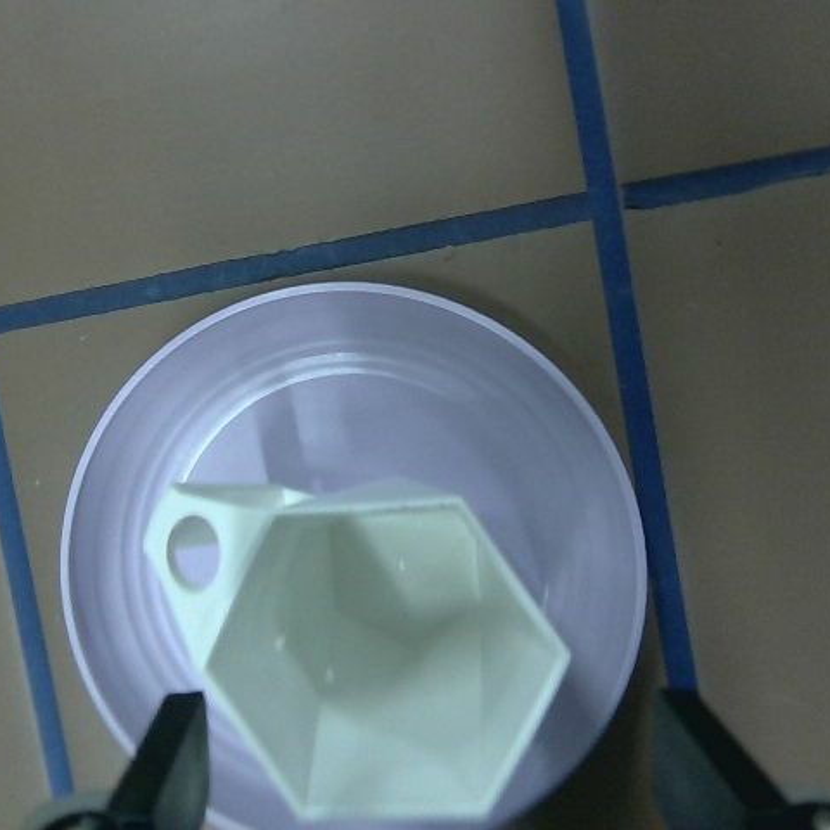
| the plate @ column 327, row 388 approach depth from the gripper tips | 15.0 centimetres |
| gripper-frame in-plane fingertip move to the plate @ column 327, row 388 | 3.0 centimetres to the left, then 5.3 centimetres up |
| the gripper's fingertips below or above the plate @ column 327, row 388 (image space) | below |
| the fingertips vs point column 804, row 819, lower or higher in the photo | higher |
